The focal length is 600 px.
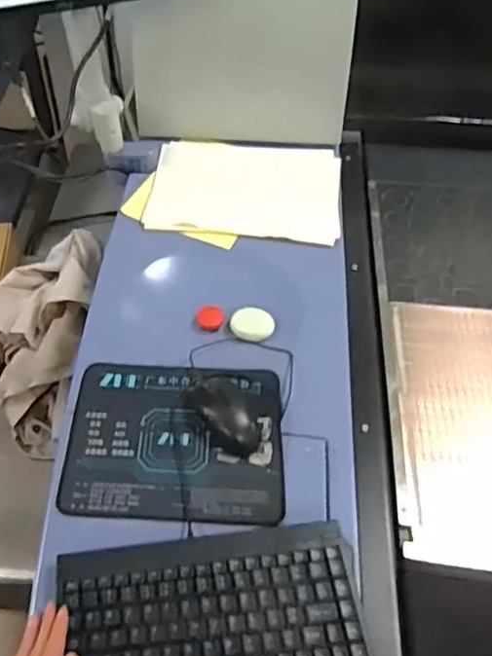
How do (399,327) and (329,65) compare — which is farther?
(329,65)

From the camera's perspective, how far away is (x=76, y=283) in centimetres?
104.7

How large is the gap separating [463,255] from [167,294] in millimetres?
454

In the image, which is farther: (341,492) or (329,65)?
(329,65)

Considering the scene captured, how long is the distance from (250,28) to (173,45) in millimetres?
131

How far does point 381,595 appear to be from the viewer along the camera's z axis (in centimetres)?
63.1

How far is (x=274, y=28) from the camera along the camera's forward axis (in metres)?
1.005

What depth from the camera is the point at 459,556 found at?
66.5 cm

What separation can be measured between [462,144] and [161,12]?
788 mm

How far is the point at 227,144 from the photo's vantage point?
1.123 meters

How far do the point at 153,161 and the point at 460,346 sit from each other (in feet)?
1.957

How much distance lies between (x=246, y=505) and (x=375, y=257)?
0.448m

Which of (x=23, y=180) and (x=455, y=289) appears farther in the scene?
(x=23, y=180)

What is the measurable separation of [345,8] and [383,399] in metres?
0.625

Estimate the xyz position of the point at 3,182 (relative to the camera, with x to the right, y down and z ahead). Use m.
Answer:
(-0.812, -0.485, 1.911)

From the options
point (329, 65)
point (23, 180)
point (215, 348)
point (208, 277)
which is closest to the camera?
point (215, 348)

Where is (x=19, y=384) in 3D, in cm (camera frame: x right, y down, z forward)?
(-38.7, 9.8, 98.2)

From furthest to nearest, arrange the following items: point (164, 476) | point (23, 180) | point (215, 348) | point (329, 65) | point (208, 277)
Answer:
1. point (23, 180)
2. point (329, 65)
3. point (208, 277)
4. point (215, 348)
5. point (164, 476)

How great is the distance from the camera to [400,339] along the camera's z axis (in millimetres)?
850

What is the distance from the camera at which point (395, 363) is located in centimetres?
82.8

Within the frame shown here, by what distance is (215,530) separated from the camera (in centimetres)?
64.8

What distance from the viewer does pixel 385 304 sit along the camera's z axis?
2.893ft

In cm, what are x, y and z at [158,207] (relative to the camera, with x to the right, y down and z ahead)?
(-14.9, -19.9, 98.2)
